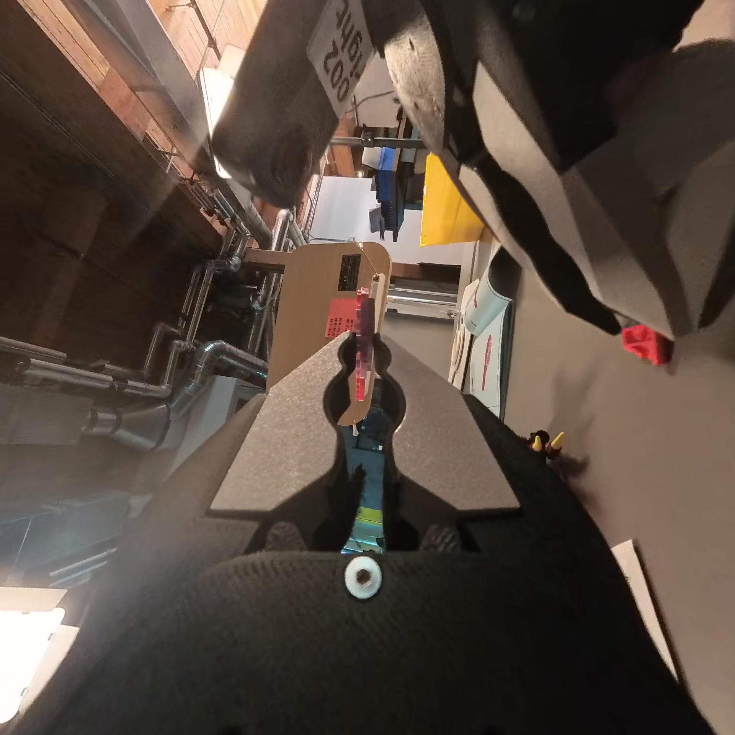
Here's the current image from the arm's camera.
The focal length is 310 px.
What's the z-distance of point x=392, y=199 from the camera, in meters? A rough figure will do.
Estimated at 2.33 m.

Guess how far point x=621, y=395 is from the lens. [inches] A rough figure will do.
That's 5 in.

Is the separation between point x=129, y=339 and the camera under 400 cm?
yes

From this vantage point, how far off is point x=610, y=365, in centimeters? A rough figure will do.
Maybe 14 cm.

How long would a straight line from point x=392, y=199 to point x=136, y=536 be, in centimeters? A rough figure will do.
About 263 cm apart.

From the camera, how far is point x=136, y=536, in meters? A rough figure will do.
Looks like 0.06 m.

